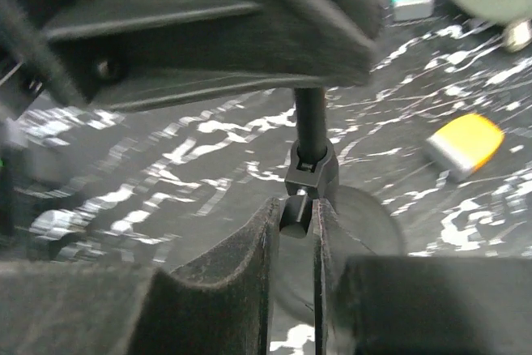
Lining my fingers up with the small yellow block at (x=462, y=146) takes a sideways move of thirteen centimetres right.
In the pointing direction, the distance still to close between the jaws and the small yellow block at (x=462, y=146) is eleven centimetres.
